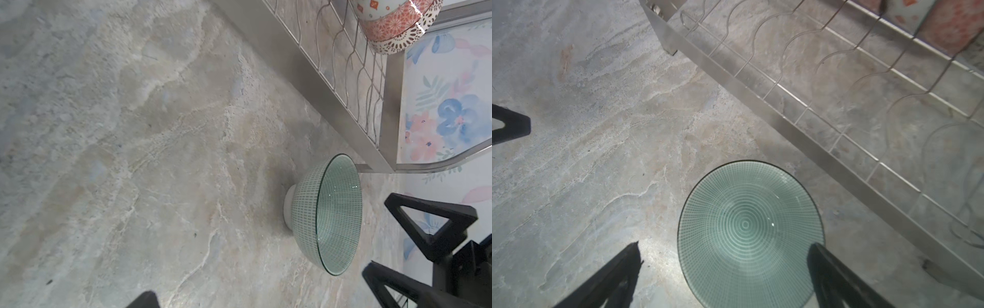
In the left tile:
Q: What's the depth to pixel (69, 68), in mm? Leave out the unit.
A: 154
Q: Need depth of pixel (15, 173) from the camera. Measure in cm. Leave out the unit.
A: 14.0
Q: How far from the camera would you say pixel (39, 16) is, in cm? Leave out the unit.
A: 14.6
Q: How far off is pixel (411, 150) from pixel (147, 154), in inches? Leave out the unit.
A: 32.1
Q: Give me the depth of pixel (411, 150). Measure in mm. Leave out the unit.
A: 759
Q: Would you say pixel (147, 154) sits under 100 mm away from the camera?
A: No
